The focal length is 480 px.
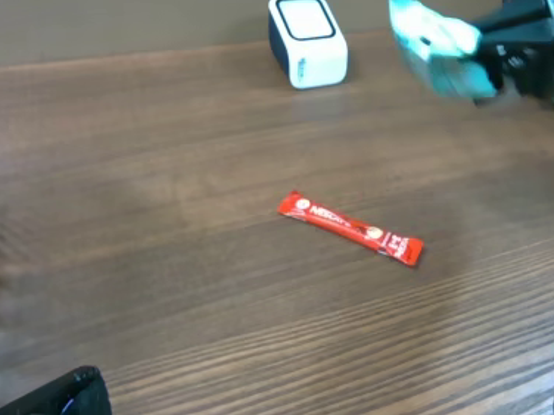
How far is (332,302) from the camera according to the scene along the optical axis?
1.424 feet

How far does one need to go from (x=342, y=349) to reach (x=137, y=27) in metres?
0.551

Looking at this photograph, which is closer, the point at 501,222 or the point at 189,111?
the point at 501,222

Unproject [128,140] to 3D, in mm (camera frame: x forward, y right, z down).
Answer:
(594, -172, -79)

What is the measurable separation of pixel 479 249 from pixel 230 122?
13.44 inches

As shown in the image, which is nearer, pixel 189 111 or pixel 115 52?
pixel 189 111

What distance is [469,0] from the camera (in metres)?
0.844

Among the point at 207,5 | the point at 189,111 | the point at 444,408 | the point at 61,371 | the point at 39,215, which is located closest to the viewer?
the point at 444,408

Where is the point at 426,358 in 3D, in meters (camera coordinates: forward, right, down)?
(0.394, 0.129, 0.130)

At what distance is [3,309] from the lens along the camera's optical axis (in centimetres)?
43.1

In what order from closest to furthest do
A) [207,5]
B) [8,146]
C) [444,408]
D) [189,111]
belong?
1. [444,408]
2. [8,146]
3. [189,111]
4. [207,5]

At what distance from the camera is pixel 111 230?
495mm

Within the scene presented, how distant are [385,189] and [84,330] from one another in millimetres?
334

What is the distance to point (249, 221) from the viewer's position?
505 millimetres

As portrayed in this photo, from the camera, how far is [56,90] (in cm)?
66.1

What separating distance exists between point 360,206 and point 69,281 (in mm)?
292

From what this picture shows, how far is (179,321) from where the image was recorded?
421 mm

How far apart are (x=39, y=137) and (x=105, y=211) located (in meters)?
0.155

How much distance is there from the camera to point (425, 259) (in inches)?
18.48

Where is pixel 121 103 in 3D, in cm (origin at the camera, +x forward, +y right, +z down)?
(64.5, -19.5, -13.2)

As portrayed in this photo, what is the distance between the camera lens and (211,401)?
0.372 meters

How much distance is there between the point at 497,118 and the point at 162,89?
0.466 metres
